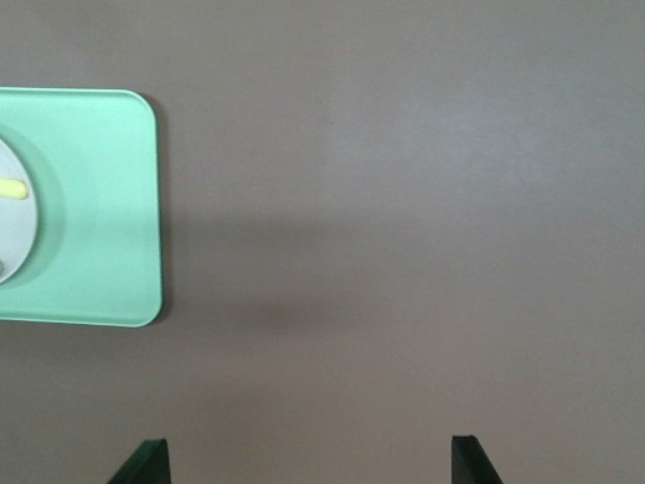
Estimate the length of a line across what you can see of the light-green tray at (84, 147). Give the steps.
Actual size ≈ 26.6 cm
Opposite edges: (52, 89), (52, 320)
Size in pixels = 320 - 89 = 231 px
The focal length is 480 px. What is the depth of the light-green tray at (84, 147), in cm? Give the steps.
Depth = focal length × actual size / size in pixels = 480 × 26.6 / 231 = 55.3 cm
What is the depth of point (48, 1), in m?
0.512
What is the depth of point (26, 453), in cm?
61.4
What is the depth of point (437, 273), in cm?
53.5
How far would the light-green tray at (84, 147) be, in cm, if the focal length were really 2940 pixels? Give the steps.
Depth = focal length × actual size / size in pixels = 2940 × 26.6 / 231 = 338.5 cm
